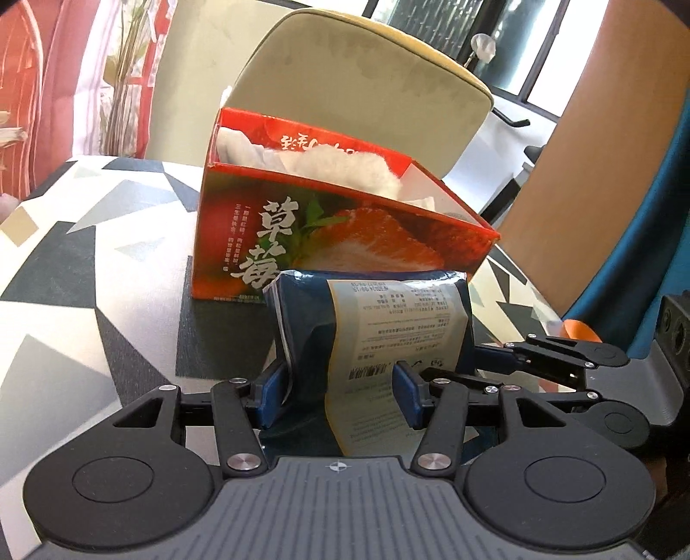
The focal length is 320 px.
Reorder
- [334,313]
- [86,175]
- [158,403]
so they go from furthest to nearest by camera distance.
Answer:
[86,175] → [334,313] → [158,403]

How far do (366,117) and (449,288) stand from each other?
0.39m

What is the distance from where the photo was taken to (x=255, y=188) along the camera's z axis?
21.5 cm

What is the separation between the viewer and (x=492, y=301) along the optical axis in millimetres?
482

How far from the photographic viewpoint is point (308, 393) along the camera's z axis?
14.3 centimetres

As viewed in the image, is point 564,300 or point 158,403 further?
point 564,300

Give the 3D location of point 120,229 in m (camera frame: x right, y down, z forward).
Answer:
(-0.245, -0.069, 0.295)

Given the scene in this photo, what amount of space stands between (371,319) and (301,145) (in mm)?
343

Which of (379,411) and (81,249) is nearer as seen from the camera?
(379,411)

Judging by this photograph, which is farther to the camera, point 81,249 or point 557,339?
point 81,249

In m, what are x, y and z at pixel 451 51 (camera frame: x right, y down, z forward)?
(0.731, -1.576, 1.585)

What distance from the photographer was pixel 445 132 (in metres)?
0.51

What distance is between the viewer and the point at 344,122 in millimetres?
465

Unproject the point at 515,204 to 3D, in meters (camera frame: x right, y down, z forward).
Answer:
(0.466, -0.228, 0.740)

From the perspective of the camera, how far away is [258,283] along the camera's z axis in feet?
0.90

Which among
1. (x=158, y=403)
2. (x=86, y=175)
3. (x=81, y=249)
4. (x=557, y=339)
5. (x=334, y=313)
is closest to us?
(x=158, y=403)

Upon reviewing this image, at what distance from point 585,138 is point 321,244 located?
73.3 centimetres

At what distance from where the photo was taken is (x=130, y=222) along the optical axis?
31.1 centimetres

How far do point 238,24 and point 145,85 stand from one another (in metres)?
0.91

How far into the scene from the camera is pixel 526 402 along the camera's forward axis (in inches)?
3.27

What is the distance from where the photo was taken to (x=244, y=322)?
0.889ft

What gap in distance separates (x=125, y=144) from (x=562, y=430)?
849 mm

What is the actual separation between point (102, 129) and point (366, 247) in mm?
596
